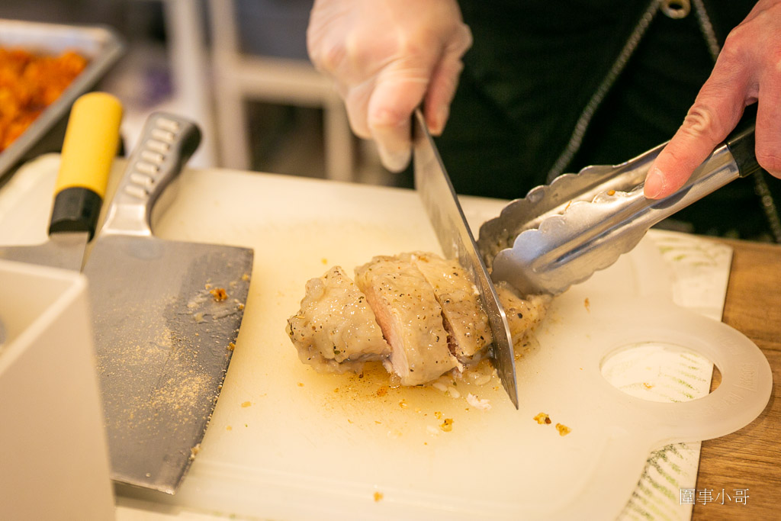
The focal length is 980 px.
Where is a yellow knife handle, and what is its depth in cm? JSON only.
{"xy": [85, 162], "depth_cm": 65.1}
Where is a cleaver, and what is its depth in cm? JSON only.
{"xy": [159, 319], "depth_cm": 56.8}
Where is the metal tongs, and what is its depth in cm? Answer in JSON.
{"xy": [596, 215], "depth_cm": 55.3}
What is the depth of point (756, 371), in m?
0.569
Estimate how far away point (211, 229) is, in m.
0.673
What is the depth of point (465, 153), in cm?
86.2
